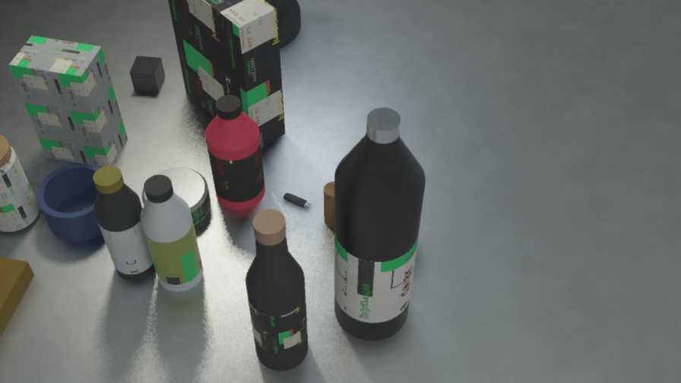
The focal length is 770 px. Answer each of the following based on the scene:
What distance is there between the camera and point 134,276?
93.5 cm

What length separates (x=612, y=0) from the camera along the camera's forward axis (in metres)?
1.327

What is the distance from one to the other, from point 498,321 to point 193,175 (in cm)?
42.8

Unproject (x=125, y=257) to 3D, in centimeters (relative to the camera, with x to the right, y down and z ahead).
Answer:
(-25.2, 7.7, 90.5)

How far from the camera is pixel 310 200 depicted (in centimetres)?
103.0

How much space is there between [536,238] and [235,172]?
39.3cm

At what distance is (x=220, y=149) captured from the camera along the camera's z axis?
935 millimetres

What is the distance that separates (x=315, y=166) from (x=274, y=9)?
230 millimetres

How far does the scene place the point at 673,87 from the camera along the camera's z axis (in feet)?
3.873

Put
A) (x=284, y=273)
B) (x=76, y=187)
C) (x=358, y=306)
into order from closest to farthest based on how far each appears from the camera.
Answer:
(x=284, y=273) < (x=358, y=306) < (x=76, y=187)

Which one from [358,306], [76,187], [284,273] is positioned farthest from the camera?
[76,187]

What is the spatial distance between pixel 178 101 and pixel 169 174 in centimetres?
18.3

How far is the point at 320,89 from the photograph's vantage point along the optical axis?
1174 mm

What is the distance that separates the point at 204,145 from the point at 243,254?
20.4cm

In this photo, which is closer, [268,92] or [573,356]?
[573,356]

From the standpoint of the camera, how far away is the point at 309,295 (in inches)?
36.67

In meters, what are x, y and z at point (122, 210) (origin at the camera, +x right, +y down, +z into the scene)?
(-0.240, 0.021, 0.853)

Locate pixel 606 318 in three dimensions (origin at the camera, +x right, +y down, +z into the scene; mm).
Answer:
(314, 150, 912)

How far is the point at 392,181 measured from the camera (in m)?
0.705

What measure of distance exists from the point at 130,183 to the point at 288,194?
217mm

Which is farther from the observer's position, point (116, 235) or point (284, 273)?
point (116, 235)

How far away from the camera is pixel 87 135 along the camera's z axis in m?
1.020

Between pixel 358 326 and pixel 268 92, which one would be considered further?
pixel 268 92
